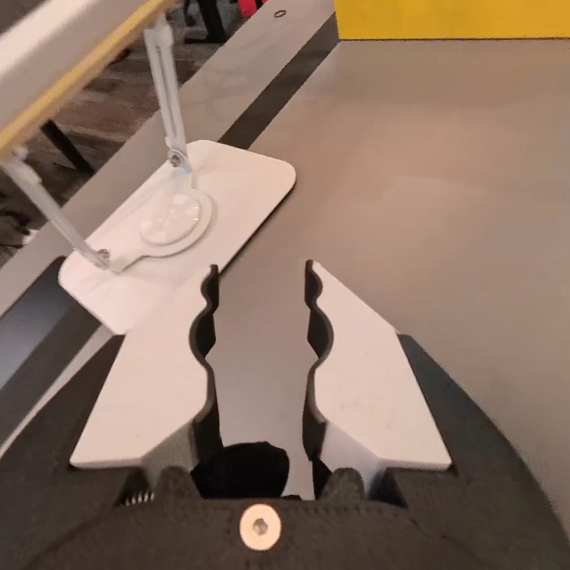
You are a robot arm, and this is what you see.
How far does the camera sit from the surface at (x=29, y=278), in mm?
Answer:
approx. 334 millimeters
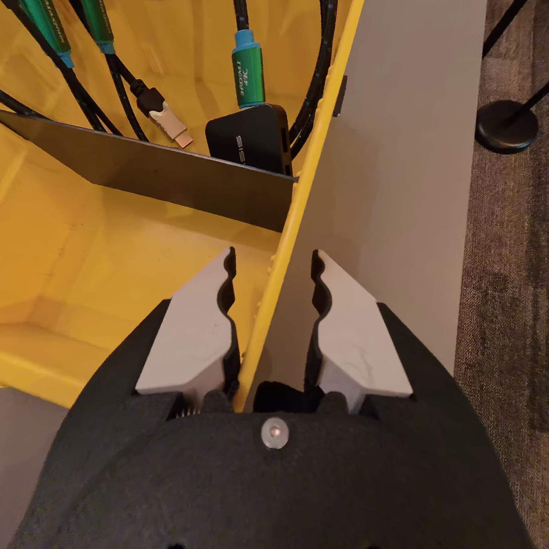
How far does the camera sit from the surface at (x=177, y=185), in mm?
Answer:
approx. 164 millimeters
